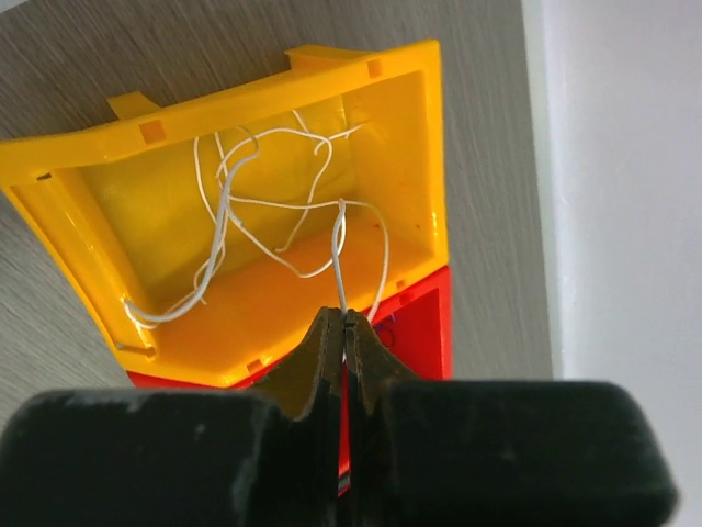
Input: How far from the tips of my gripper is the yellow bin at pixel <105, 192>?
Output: about 14.1 cm
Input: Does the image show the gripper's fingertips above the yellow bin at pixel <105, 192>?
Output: no
